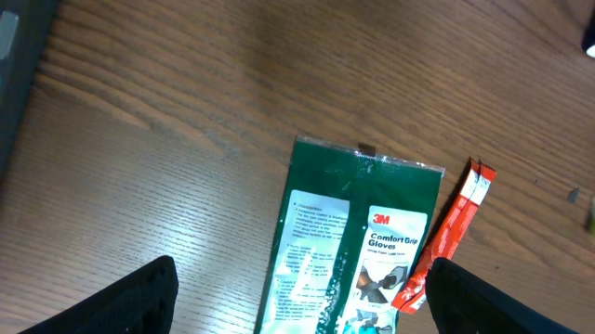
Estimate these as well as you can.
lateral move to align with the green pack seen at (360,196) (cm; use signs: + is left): -5.2
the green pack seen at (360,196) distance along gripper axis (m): 0.150
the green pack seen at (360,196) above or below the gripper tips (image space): above
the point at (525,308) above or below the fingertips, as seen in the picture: below
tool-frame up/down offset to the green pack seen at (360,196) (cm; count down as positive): 6.3
